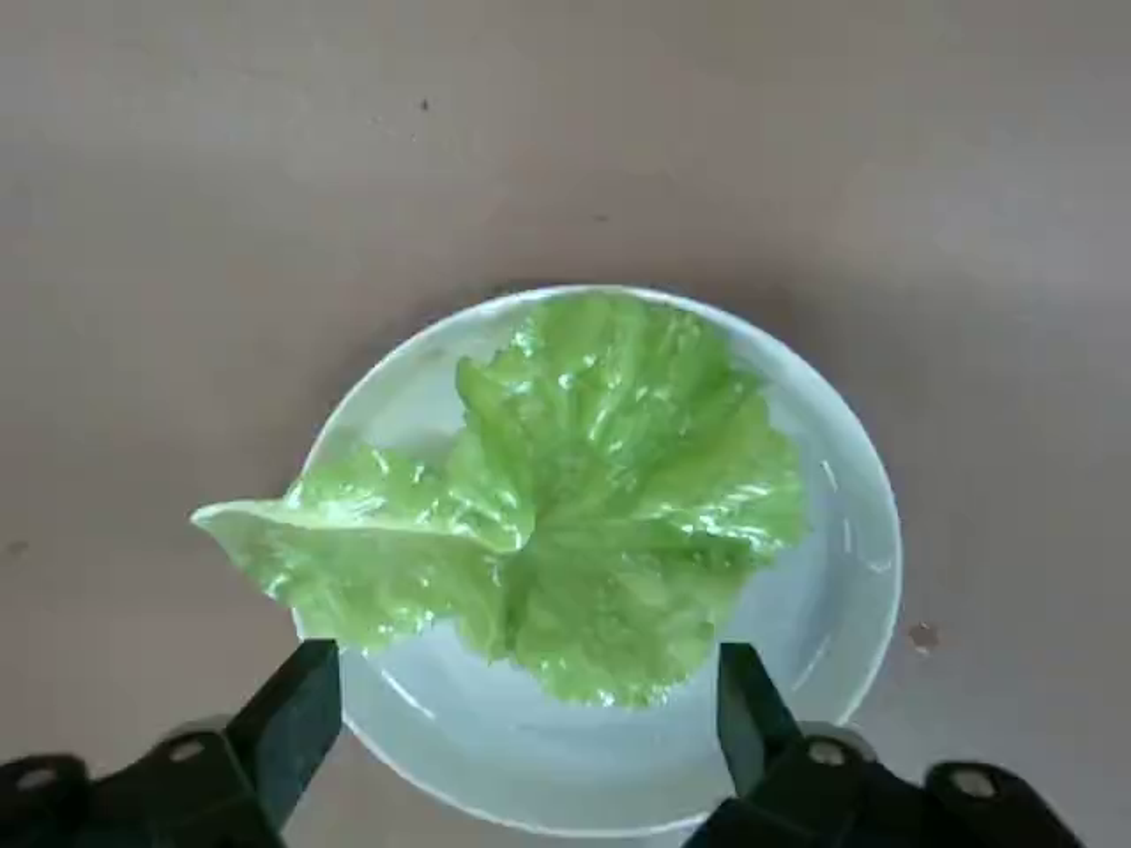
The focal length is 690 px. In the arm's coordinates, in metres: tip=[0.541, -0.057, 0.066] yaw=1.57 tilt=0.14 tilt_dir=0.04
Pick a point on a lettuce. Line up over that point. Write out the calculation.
Lettuce: at (550, 502)
Spot straight below the gripper: (543, 553)
Offset right in the picture: about 0.002 m
Offset up in the picture: about 0.017 m
Picture right, in the arm's axes = (cos(yaw), sin(yaw)) = (cos(1.57), sin(1.57)) = (0.001, 1.000)
Picture up, in the arm's axes = (-sin(yaw), cos(yaw)) = (-1.000, 0.001)
Move = offset right * picture right + offset up * picture up = 0.002 * (0.001, 1.000) + 0.017 * (-1.000, 0.001) = (-0.017, 0.002) m
New position = tip + move = (0.541, -0.057) + (-0.017, 0.002) = (0.524, -0.055) m
Distance to move = sqrt((-0.017)^2 + 0.002^2) = 0.017 m
Already lined up (within 0.02 m)? 0.017 < 0.02, so yes
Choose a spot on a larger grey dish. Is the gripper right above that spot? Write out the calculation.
Larger grey dish: at (829, 567)
Spot straight below the gripper: (543, 553)
Offset right in the picture: about 0.088 m
Offset up in the picture: about -0.006 m
Picture right, in the arm's axes = (cos(yaw), sin(yaw)) = (cos(1.57), sin(1.57)) = (0.001, 1.000)
Picture up, in the arm's axes = (-sin(yaw), cos(yaw)) = (-1.000, 0.001)
Move = offset right * picture right + offset up * picture up = 0.088 * (0.001, 1.000) + (-0.006) * (-1.000, 0.001) = (0.006, 0.088) m
New position = tip + move = (0.541, -0.057) + (0.006, 0.088) = (0.547, 0.031) m
Distance to move = sqrt(0.006^2 + 0.088^2) = 0.088 m
Lined up (within 0.02 m)? 0.088 >= 0.02, so no
